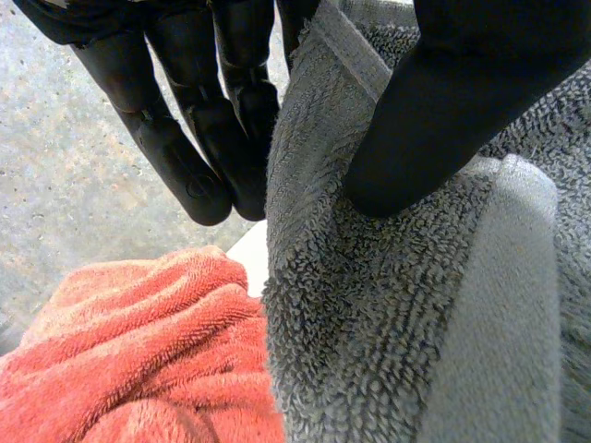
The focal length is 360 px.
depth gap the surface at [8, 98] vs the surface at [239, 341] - 19 cm.
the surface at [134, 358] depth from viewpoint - 17 cm.
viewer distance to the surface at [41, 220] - 44 cm.
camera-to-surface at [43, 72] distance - 40 cm.
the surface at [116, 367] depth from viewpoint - 17 cm.
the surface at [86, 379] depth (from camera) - 17 cm.
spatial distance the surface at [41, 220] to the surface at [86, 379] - 35 cm.
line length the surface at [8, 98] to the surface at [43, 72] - 5 cm.
